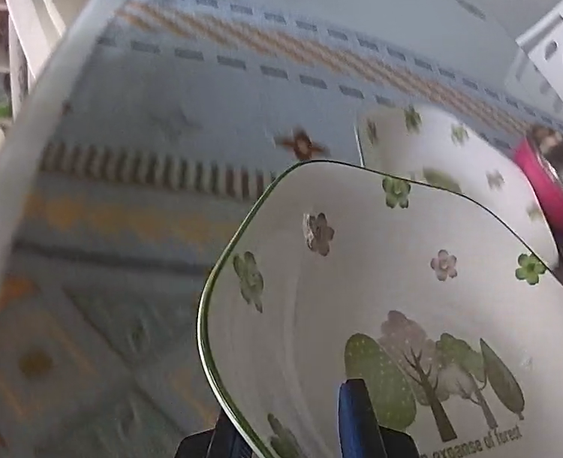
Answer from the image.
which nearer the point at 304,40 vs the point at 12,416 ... point at 12,416
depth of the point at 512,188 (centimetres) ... 38.3
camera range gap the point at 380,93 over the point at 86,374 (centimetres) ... 25.8
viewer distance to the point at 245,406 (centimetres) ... 9.2
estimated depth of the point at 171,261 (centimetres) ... 25.2
